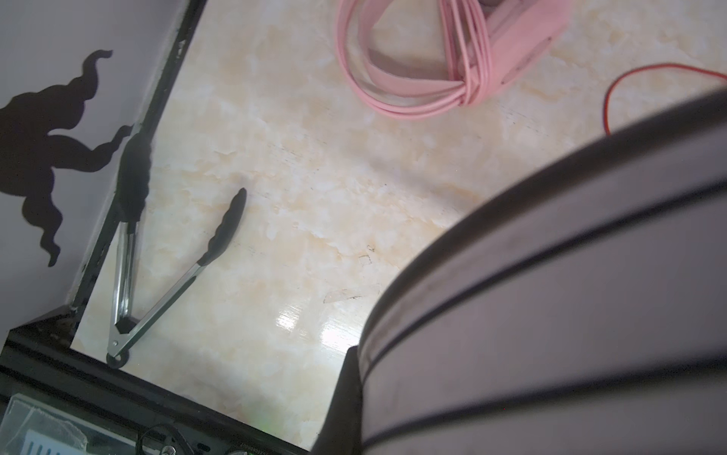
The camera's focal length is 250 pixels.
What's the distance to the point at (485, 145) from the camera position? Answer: 31.2cm.
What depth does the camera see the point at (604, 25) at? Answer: 31.5cm.
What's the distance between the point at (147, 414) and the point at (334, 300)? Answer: 25.3cm.
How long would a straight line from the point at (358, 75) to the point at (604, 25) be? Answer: 31.3cm.
